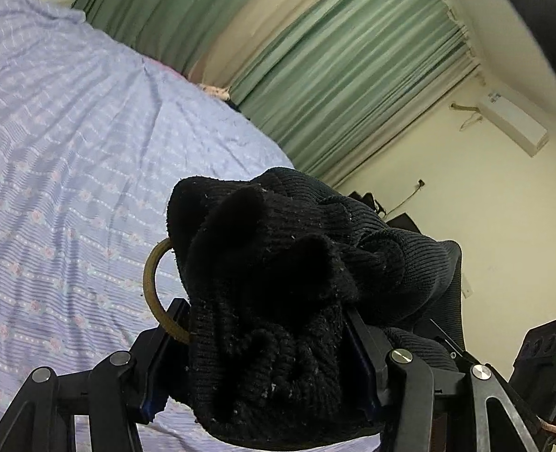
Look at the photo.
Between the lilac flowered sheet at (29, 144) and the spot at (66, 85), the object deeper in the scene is the spot at (66, 85).
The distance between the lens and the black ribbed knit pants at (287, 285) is 0.09 m.
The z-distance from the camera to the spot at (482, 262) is 1.93 m.
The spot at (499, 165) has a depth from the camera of 2.07 m.
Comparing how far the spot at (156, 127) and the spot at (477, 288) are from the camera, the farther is the spot at (477, 288).
